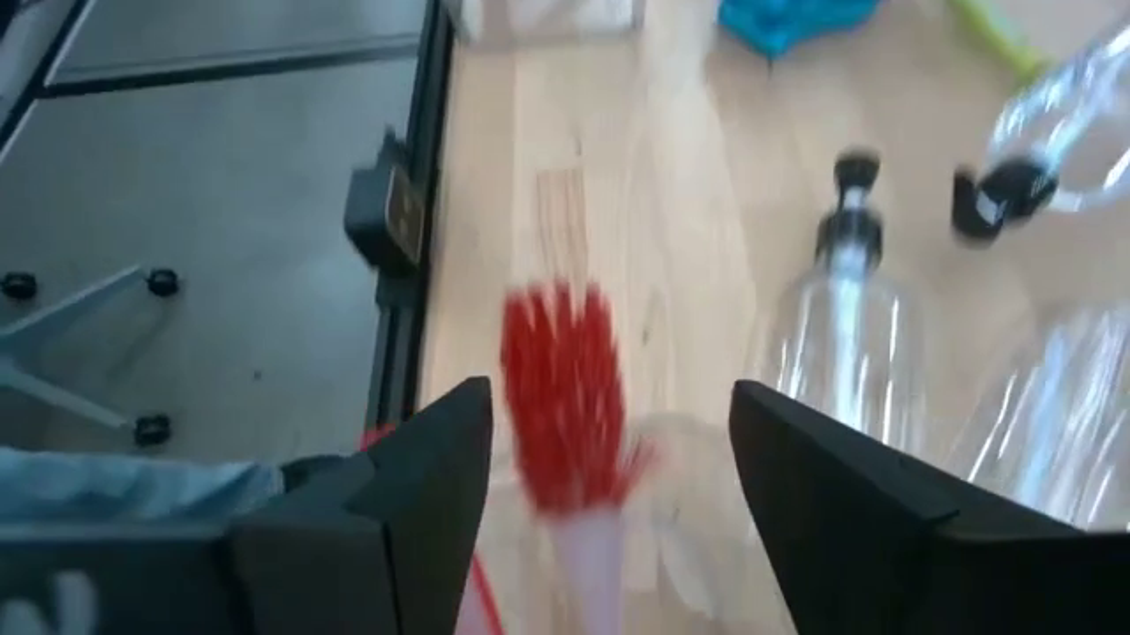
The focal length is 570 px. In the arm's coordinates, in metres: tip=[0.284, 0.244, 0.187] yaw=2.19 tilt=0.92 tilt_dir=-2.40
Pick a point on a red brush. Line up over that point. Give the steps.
Red brush: at (564, 397)
Going straight down, the gripper lands at: (647, 560)
Offset right in the image ≈ -0.016 m
Offset up in the image ≈ 0.016 m
Image right, in the arm's axes = (cos(yaw), sin(yaw)) = (cos(2.19), sin(2.19)) = (-0.580, 0.814)
Image up, in the arm's axes = (-sin(yaw), cos(yaw)) = (-0.814, -0.580)
Move = offset right · image right + offset up · image up = -0.016 · (-0.580, 0.814) + 0.016 · (-0.814, -0.580) = (-0.004, -0.022) m
Target = tip + move = (0.284, 0.244) + (-0.004, -0.022) = (0.280, 0.222) m
Distance to move = √((-0.004)² + (-0.022)²) = 0.022 m
Lined up before moving (within 0.02 m)? 0.022 ≥ 0.02, so no
